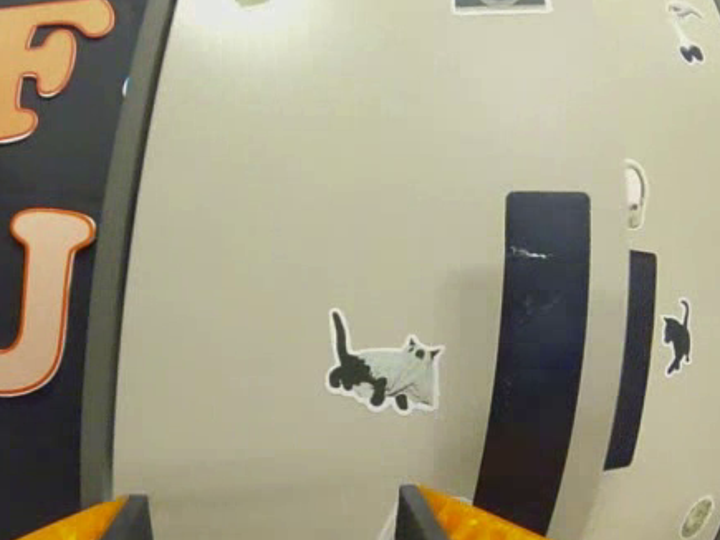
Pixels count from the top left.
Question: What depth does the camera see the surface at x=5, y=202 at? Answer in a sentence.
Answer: The camera is separated from the surface at x=5, y=202 by 0.652 meters.

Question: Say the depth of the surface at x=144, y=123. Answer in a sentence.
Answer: The surface at x=144, y=123 sits 0.288 meters from the camera.

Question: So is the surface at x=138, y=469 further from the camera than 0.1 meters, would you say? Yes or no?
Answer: Yes

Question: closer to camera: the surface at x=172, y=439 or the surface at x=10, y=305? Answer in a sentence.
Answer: Of the surface at x=172, y=439 and the surface at x=10, y=305, the shallower in depth is the surface at x=172, y=439.

